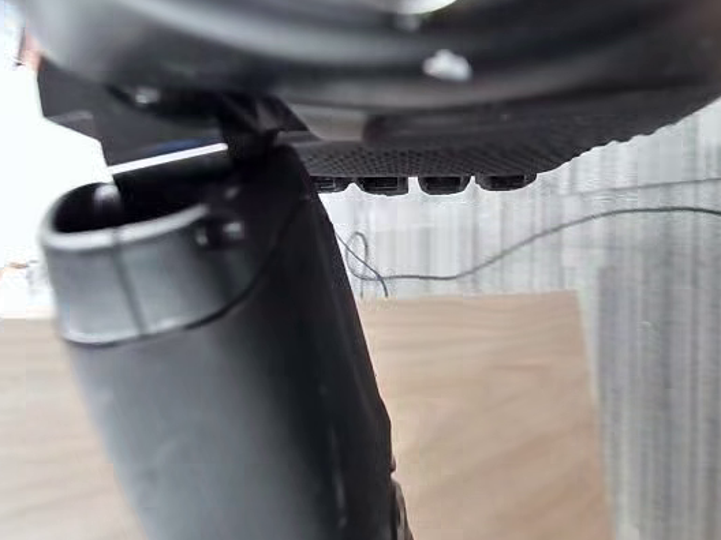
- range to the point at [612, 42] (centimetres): 4
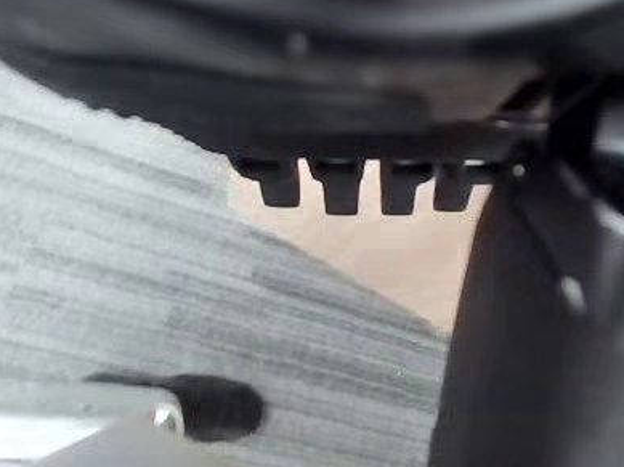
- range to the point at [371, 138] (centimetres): 6
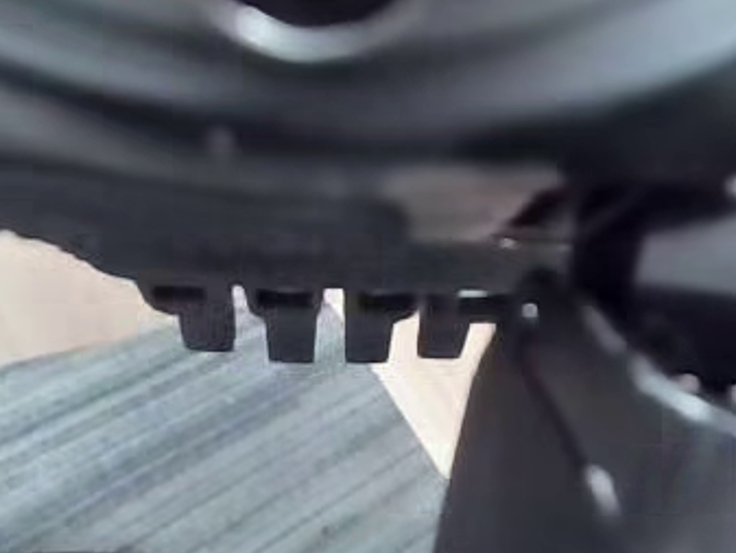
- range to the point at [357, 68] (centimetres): 5
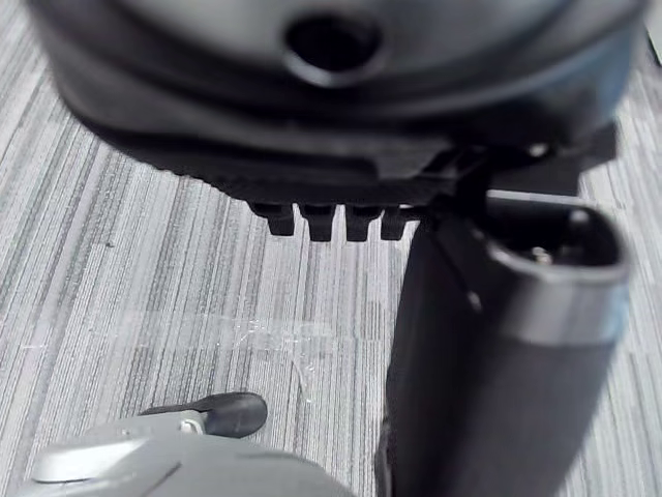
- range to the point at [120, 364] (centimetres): 52
